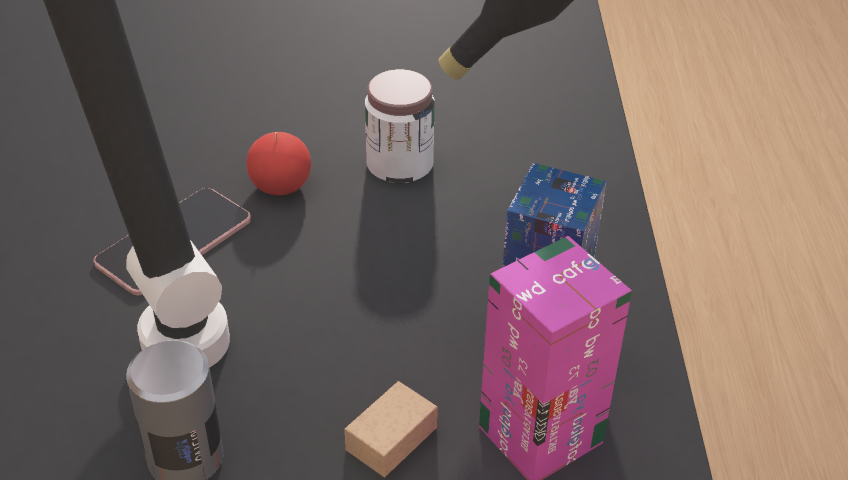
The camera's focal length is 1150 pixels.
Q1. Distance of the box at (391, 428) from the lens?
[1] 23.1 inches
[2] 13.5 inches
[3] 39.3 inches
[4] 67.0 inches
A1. 3

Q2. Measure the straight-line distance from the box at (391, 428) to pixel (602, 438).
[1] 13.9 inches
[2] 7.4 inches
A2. 2

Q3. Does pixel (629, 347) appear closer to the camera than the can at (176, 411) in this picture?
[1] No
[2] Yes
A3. 1

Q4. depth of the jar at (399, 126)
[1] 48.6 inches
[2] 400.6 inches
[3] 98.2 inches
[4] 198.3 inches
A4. 1

